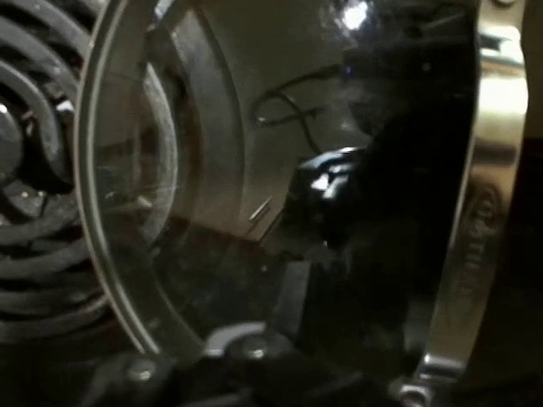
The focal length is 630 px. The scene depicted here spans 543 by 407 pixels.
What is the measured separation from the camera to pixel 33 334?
10.39 inches

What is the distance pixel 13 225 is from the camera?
0.247m

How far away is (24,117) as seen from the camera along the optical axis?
0.237m

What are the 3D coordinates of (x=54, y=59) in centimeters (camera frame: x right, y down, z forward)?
(-7.1, -4.8, 22.7)

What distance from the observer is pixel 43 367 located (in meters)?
0.272

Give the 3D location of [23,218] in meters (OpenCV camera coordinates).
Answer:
(-0.089, 0.006, 0.246)

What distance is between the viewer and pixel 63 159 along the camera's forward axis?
9.25 inches

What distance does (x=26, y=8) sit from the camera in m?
0.225

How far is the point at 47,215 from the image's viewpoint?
0.243 m

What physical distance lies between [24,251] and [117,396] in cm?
16.3

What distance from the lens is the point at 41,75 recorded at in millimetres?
233

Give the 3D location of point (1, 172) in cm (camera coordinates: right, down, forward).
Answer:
(-9.4, -1.1, 24.1)

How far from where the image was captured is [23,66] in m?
0.232
